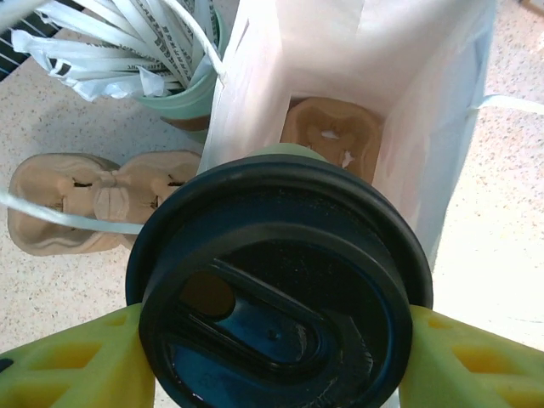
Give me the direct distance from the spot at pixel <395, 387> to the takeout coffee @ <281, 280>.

4.0cm

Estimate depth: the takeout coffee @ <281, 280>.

7.7cm

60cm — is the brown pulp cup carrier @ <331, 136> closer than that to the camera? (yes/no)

yes

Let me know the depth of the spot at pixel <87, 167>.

33.2cm

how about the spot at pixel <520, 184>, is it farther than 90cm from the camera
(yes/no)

no

